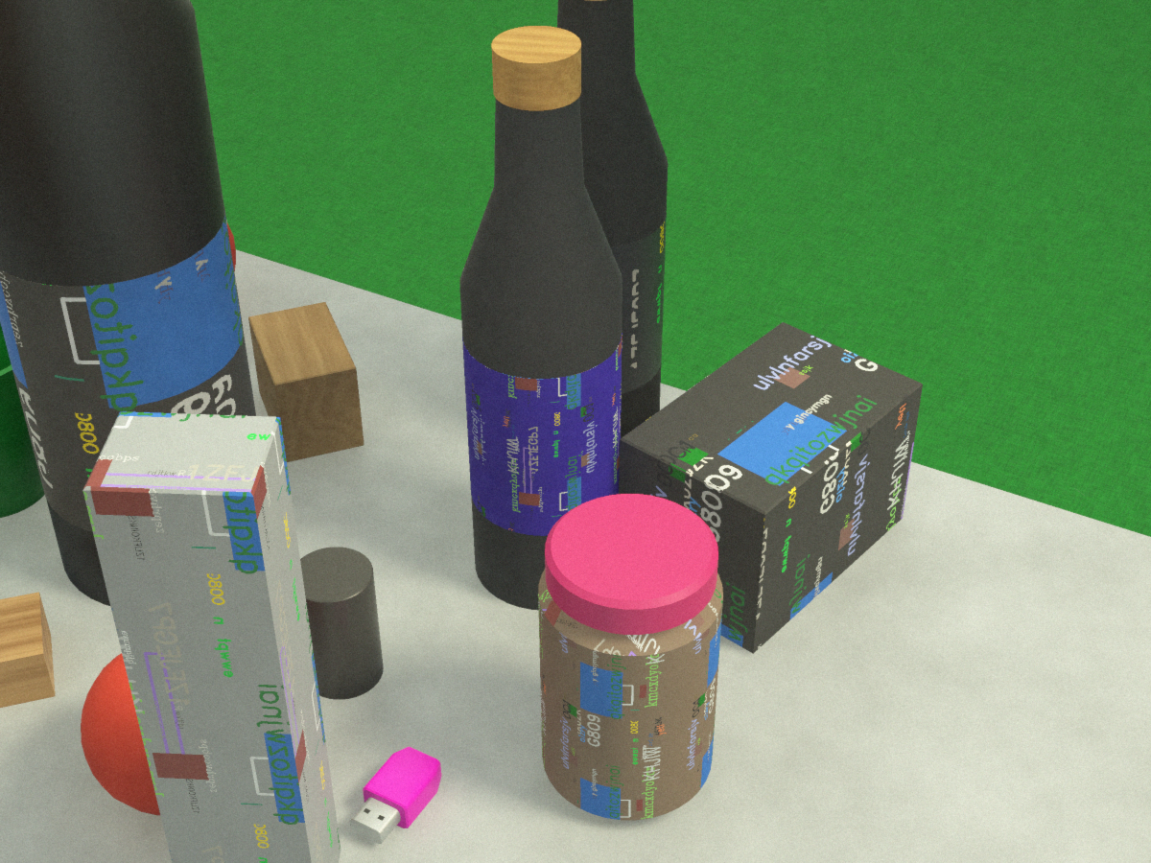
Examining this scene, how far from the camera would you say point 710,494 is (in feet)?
2.032

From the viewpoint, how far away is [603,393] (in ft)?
2.020

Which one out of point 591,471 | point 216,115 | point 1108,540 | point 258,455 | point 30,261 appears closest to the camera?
point 258,455

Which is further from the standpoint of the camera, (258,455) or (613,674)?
(613,674)

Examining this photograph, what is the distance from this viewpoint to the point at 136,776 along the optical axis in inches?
21.77

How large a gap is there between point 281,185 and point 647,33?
29.82 inches

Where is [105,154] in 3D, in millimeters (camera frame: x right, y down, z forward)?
(-156, -92, 548)

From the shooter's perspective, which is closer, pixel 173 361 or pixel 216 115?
pixel 173 361

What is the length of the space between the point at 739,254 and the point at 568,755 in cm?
170.8

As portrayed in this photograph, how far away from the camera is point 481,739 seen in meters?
0.613

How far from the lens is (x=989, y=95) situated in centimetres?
260.4

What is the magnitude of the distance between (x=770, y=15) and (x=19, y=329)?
241.7 cm

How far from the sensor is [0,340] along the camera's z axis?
0.719 metres

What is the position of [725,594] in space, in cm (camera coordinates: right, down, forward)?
(5.8, 6.3, 64.2)

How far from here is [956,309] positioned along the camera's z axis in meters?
2.116

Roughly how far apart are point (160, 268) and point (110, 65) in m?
0.078

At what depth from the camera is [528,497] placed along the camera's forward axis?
0.633 m
